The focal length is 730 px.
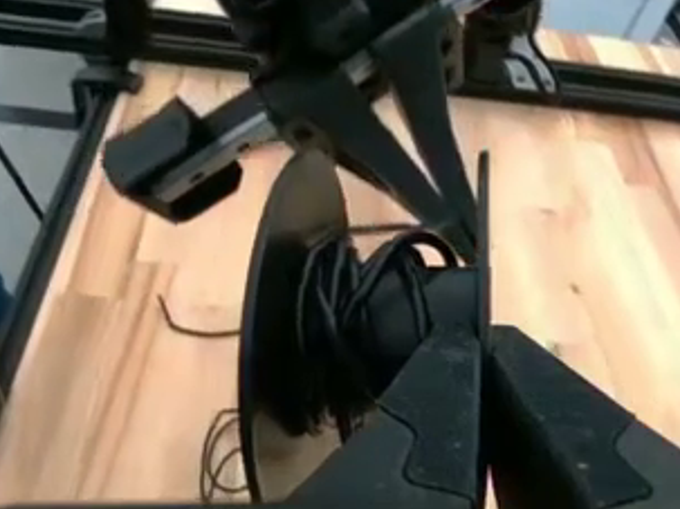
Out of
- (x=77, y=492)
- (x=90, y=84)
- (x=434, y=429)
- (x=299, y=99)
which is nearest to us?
(x=434, y=429)

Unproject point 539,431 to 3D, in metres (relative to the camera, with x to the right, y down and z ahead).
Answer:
(0.020, 0.018, 0.072)

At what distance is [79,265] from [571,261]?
391 millimetres

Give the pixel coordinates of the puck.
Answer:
(288, 324)

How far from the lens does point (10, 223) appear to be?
1.59 meters

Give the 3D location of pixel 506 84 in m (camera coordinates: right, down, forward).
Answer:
(0.179, -0.184, 0.761)

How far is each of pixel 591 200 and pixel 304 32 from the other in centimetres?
50.2

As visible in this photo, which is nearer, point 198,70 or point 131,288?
point 131,288

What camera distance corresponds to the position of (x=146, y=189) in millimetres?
250

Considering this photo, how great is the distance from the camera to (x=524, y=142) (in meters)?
0.72

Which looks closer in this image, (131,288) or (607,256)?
(131,288)

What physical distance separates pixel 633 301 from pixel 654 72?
0.38 meters

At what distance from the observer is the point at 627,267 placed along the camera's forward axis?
0.61 m

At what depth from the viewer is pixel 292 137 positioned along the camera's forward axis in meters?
0.24

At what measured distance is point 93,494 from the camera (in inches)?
16.92

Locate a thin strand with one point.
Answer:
(427, 234)

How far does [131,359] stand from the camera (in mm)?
494

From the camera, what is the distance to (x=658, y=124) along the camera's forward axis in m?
0.79

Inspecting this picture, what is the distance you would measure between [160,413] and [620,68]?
647mm
